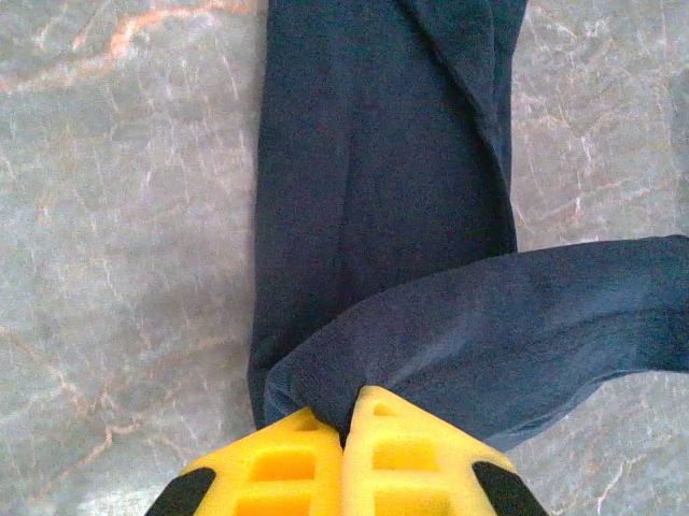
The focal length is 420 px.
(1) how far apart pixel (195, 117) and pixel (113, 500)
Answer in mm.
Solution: About 186mm, straight-line.
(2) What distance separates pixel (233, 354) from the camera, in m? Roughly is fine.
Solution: It's 0.21m away.
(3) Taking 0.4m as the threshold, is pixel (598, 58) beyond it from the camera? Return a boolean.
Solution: False
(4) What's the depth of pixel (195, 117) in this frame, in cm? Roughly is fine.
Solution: Depth: 21cm.
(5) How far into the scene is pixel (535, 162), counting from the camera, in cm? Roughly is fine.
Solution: About 28cm from the camera.
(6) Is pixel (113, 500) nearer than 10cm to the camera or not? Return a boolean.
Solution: False
